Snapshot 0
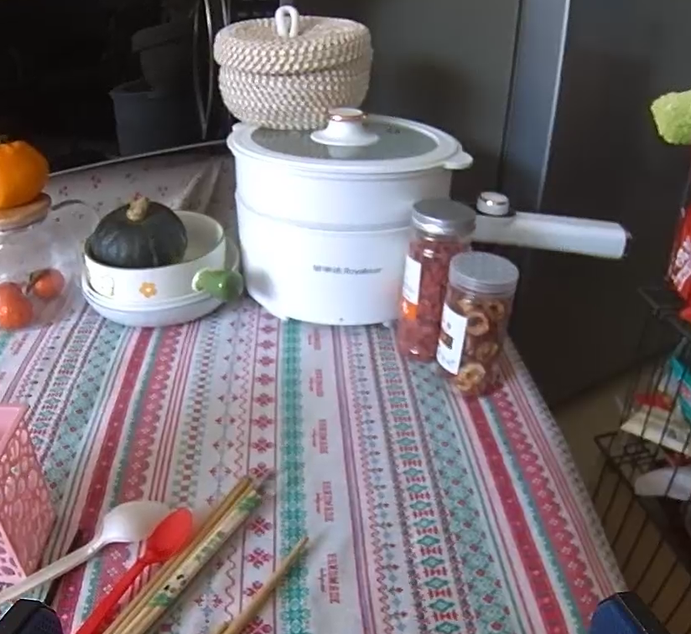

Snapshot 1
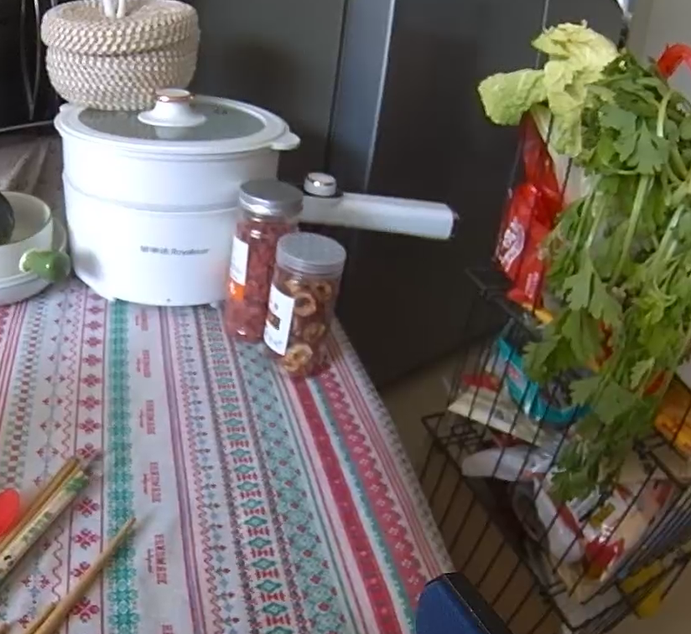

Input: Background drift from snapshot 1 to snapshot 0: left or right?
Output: Right.
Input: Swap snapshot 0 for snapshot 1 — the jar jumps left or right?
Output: Left.
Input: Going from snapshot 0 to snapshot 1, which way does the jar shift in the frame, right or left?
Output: Left.
